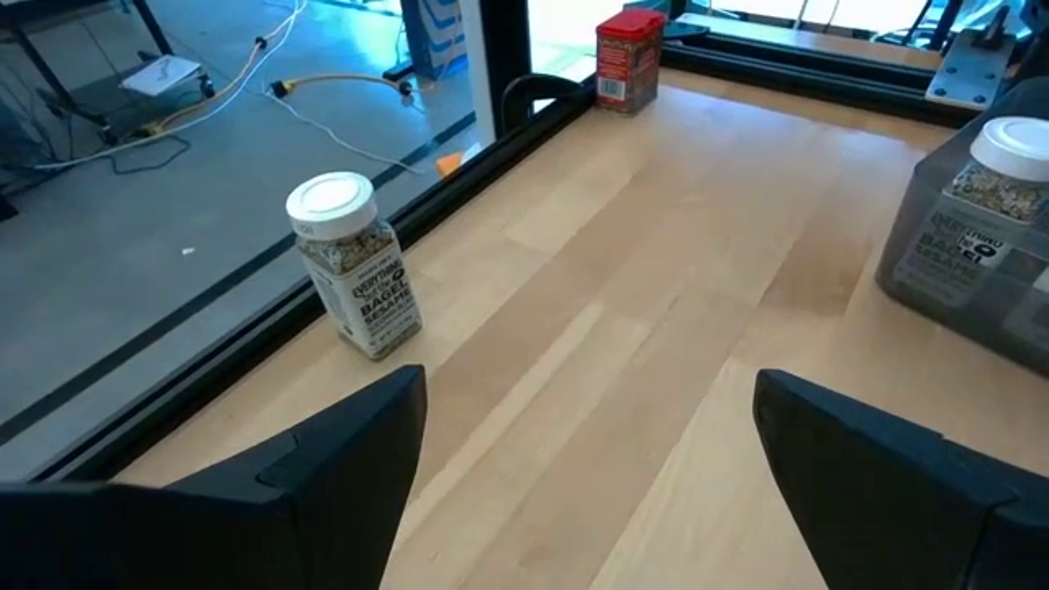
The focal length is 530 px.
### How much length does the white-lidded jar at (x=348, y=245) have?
11.1 centimeters

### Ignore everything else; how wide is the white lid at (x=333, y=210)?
4.2 centimeters

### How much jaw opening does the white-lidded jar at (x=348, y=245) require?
5.1 centimeters

